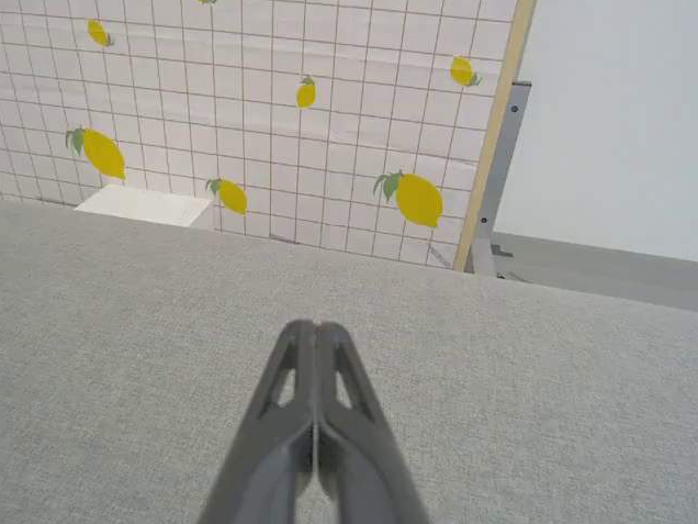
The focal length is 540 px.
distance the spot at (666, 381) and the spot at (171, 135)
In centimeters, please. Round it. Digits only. 84
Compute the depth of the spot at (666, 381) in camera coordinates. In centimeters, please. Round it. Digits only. 35
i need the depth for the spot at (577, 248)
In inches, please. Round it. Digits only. 45
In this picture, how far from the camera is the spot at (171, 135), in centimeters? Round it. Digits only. 95
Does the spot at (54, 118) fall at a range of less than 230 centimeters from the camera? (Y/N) Y
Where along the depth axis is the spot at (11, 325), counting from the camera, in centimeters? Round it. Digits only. 32
